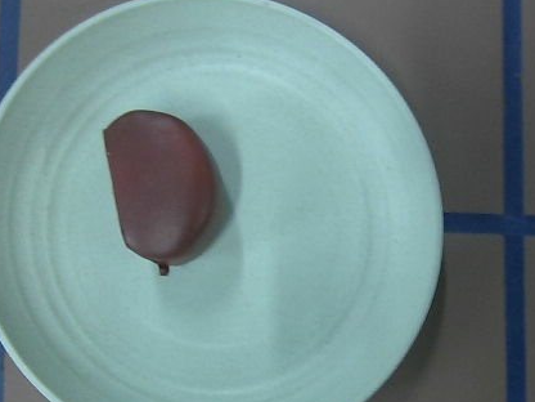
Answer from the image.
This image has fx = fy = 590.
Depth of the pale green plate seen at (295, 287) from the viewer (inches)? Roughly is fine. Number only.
11

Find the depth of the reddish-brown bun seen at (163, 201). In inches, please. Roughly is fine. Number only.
9

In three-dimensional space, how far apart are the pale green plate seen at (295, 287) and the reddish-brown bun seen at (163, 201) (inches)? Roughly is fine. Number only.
3

